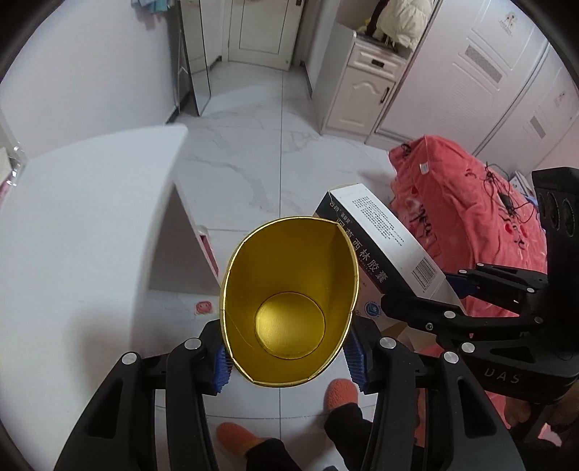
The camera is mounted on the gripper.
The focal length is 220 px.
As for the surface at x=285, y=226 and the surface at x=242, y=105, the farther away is the surface at x=242, y=105.
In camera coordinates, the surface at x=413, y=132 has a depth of 128 cm.
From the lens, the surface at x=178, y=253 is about 46 cm away.
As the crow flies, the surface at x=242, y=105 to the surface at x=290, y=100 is 41 cm.
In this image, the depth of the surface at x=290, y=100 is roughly 154 cm.
